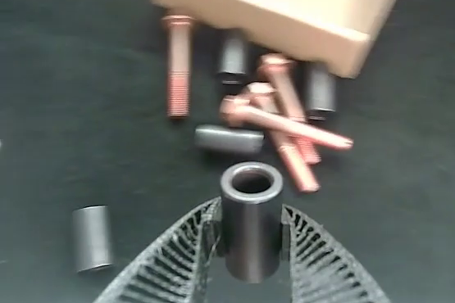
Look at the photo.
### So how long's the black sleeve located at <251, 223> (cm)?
Estimated 4.2 cm.

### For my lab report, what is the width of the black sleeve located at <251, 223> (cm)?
1.9 cm, roughly.

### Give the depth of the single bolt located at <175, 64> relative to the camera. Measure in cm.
24.8 cm or so.

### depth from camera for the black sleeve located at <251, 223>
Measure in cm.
The camera is 11.5 cm from the black sleeve located at <251, 223>.

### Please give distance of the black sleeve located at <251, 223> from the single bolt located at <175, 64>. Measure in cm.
They're about 16.4 cm apart.

